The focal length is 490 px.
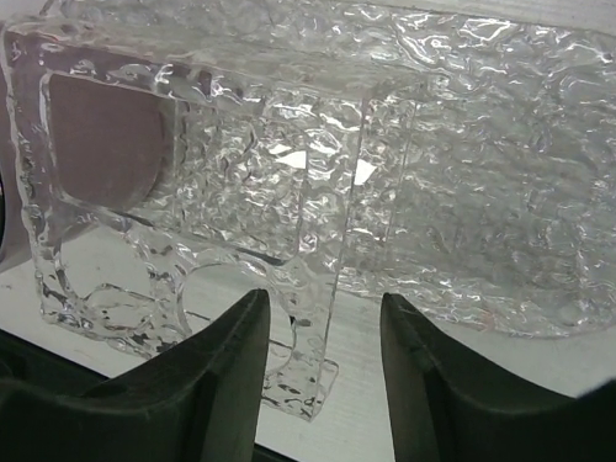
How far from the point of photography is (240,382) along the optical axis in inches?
4.13

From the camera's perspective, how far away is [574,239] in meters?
0.174

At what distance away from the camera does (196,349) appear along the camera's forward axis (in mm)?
96

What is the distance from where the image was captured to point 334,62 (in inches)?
7.19

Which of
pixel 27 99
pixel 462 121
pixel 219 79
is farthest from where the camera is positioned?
pixel 462 121

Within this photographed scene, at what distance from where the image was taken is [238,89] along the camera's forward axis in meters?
0.110

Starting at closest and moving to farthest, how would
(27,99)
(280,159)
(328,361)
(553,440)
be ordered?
(553,440)
(27,99)
(280,159)
(328,361)

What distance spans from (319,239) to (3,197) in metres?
0.096

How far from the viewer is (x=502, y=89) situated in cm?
16.7

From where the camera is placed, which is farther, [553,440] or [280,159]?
[280,159]

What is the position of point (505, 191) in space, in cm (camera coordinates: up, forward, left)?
(1.5, 17.8, -7.4)

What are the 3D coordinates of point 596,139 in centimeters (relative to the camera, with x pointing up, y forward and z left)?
(3.1, 16.1, -9.9)

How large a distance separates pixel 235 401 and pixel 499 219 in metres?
0.126

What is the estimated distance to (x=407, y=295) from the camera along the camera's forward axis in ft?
0.678

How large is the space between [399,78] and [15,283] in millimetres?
259

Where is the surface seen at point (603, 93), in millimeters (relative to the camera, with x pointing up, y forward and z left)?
(46, 156, -98)

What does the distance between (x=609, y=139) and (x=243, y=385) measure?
0.472 ft

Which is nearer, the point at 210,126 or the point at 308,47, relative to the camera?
the point at 308,47

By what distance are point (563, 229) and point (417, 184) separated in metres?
0.057

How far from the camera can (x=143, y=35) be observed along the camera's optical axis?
208 millimetres

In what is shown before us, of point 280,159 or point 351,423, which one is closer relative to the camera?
point 280,159

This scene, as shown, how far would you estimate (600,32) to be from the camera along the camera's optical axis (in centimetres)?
15.1

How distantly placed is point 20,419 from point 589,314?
0.196 meters
